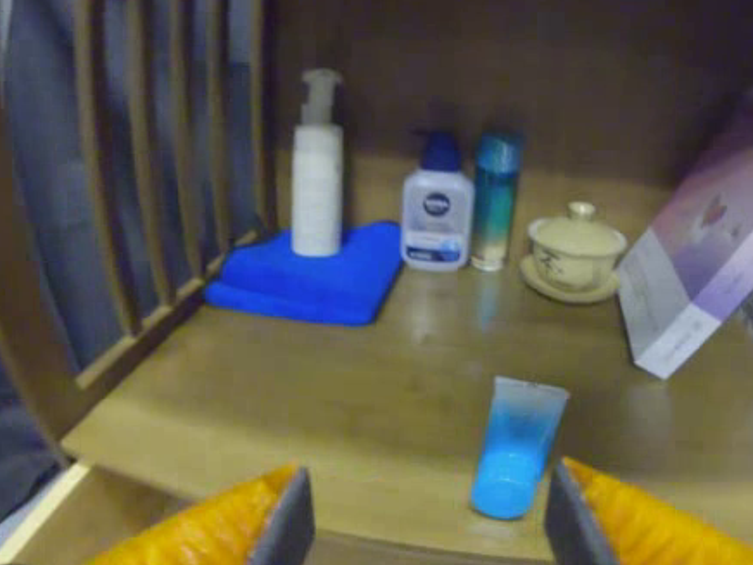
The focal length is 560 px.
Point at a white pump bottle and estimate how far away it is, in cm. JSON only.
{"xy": [316, 170], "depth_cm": 46.5}
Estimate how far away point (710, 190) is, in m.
0.397
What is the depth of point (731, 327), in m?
0.428
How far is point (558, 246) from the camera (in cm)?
43.7
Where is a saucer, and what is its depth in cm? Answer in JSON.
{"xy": [591, 296], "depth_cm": 44.8}
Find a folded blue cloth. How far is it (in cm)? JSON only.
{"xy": [311, 280], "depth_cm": 41.6}
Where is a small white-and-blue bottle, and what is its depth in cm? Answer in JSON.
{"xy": [437, 211], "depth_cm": 47.4}
